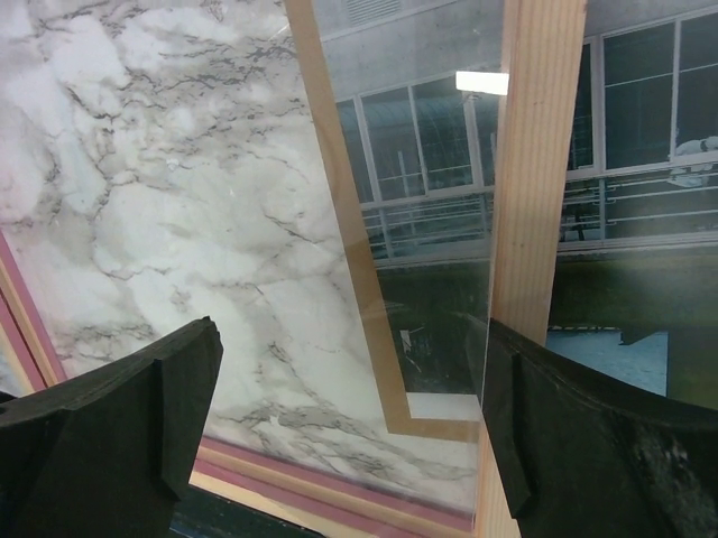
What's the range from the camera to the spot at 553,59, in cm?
11.3 cm from the camera.
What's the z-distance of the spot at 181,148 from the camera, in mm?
It's about 192 mm away.
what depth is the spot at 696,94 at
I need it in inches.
I'd estimate 4.6 in.
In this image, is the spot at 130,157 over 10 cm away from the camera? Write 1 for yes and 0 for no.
1
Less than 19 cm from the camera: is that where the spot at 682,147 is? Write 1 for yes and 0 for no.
1
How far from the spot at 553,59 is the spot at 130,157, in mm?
They're about 183 mm apart.
